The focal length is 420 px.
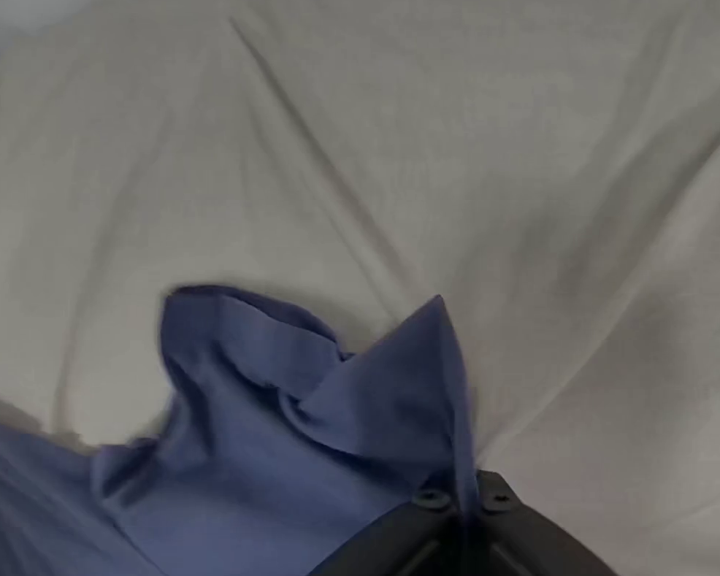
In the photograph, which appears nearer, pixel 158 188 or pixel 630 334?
pixel 630 334

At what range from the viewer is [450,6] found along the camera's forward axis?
0.300 meters

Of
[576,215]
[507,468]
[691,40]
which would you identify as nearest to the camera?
[507,468]

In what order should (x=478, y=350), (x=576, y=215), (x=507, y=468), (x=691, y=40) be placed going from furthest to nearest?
(x=691, y=40)
(x=576, y=215)
(x=478, y=350)
(x=507, y=468)

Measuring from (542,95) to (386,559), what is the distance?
0.259m

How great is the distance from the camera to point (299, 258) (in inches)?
8.18

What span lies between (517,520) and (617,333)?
11.3 centimetres

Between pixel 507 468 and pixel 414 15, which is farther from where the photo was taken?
pixel 414 15

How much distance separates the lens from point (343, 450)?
0.154 metres

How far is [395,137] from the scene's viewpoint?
0.760 ft

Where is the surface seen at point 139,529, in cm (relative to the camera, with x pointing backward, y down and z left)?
(-16.2, 11.0, 11.2)

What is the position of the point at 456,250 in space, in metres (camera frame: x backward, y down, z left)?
(-0.188, -0.018, -0.045)

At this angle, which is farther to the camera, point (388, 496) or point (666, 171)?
point (666, 171)

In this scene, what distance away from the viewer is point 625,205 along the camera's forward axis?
0.179 metres

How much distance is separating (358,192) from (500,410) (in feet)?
0.434

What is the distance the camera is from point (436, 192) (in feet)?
0.678

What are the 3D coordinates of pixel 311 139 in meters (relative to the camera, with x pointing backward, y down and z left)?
(-0.246, -0.090, 0.032)

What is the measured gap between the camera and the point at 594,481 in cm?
12.9

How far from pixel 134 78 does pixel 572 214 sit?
42.7 centimetres

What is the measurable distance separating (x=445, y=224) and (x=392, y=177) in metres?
0.043

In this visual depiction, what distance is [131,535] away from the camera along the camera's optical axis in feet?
0.535

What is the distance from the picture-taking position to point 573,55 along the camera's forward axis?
24.2 centimetres

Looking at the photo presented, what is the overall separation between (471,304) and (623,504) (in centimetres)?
10.5
